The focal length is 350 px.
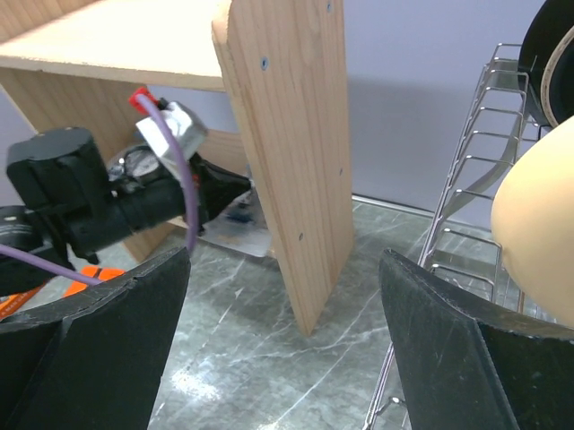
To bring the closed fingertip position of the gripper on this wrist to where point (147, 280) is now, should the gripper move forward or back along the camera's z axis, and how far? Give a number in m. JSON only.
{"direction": "back", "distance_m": 0.040}

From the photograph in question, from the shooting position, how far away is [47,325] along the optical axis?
6.9 centimetres

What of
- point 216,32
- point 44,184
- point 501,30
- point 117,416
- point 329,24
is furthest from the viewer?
point 501,30

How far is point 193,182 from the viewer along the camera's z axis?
1.159 feet

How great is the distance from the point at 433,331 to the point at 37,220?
13.64 inches

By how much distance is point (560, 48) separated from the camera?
229mm

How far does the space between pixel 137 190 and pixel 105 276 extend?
1.357ft

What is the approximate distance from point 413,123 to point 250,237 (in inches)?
13.85

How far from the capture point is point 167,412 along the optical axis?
510mm

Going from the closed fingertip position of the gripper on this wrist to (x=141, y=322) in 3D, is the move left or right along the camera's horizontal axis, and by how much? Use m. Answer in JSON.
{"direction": "left", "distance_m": 0.040}

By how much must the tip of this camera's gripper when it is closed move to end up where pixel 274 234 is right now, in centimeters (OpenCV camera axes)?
(-1.5, 0.5, 23.4)

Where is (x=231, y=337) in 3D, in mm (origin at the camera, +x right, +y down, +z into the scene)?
(-101, 204, 578)

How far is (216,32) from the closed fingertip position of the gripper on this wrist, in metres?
0.172

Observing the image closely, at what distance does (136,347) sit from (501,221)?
0.155 m

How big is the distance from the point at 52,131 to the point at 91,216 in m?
0.082

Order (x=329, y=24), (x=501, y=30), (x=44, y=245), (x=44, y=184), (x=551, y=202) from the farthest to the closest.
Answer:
(x=501, y=30) → (x=329, y=24) → (x=44, y=245) → (x=44, y=184) → (x=551, y=202)

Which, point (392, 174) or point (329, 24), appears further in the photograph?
point (392, 174)

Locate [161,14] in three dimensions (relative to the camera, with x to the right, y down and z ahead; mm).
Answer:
(-154, -232, 408)

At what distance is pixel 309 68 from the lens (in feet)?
1.132

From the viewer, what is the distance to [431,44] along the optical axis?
489 mm

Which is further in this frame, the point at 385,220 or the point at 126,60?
the point at 385,220

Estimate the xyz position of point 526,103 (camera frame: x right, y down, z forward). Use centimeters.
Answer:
(19.2, -9.0, 28.7)

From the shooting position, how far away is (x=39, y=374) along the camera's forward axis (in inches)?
2.51

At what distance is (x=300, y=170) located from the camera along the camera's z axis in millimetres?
383

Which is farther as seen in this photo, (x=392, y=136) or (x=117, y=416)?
(x=392, y=136)

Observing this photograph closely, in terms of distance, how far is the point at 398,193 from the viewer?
2.346ft

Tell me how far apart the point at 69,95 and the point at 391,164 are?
21.58 inches
